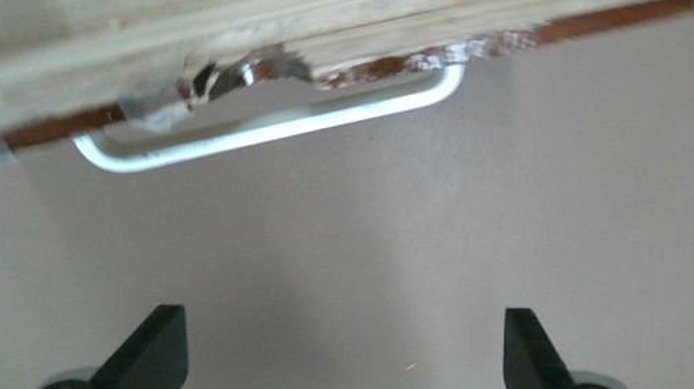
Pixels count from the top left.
> Would moving the gripper 0.4 m in its pointing direction leave it still before the white handle? (Y/N)
N
> From the jaws, how far left or right is the white handle, in m?
left 0.148
> Using the camera on my hand, how far up or down is the white handle from where I point, in m?
up 0.034
